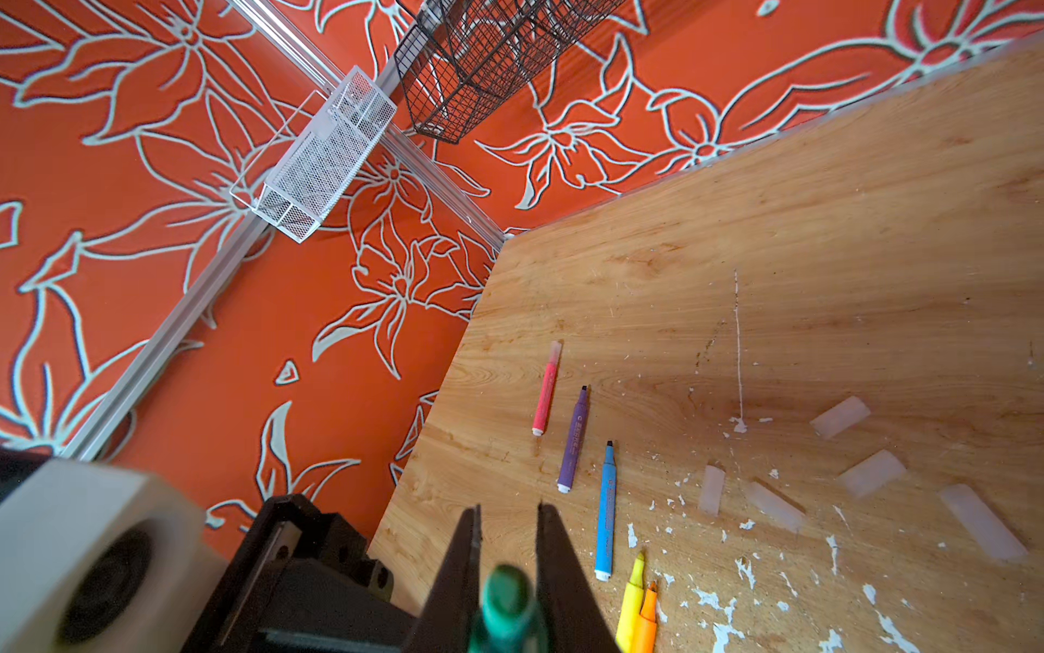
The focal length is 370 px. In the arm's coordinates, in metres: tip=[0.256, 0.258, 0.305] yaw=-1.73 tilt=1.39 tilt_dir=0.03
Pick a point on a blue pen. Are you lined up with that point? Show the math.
Blue pen: pixel (607, 511)
Going straight down, the gripper lands at: (505, 524)
Offset right in the picture ≈ -0.127 m, ignoring height (the point only appears right of the landing spot because of the viewpoint)
Offset up in the picture ≈ 0.116 m
Picture right, in the arm's axes = (cos(yaw), sin(yaw)) = (cos(-1.73), sin(-1.73)) = (-0.159, -0.987)
Picture up, in the arm's axes = (-sin(yaw), cos(yaw)) = (0.987, -0.159)
Move = offset right × picture right + offset up × picture up = -0.127 × (-0.159, -0.987) + 0.116 × (0.987, -0.159) = (0.135, 0.107) m
Goal = tip + move = (0.256, 0.258) + (0.135, 0.107) = (0.391, 0.365) m
Distance to move = √(0.135² + 0.107²) = 0.172 m
Lined up (within 0.02 m)? 0.172 ≥ 0.02, so no
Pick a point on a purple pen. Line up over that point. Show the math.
Purple pen: pixel (578, 425)
Going straight down, the gripper lands at: (505, 524)
Offset right in the picture ≈ -0.145 m, ignoring height (the point only appears right of the landing spot because of the viewpoint)
Offset up in the picture ≈ 0.218 m
Picture right, in the arm's axes = (cos(yaw), sin(yaw)) = (cos(-1.73), sin(-1.73)) = (-0.159, -0.987)
Picture up, in the arm's axes = (-sin(yaw), cos(yaw)) = (0.987, -0.159)
Move = offset right × picture right + offset up × picture up = -0.145 × (-0.159, -0.987) + 0.218 × (0.987, -0.159) = (0.238, 0.108) m
Goal = tip + move = (0.256, 0.258) + (0.238, 0.108) = (0.494, 0.366) m
Distance to move = √(0.238² + 0.108²) = 0.261 m
Already lined up (within 0.02 m)? 0.261 ≥ 0.02, so no
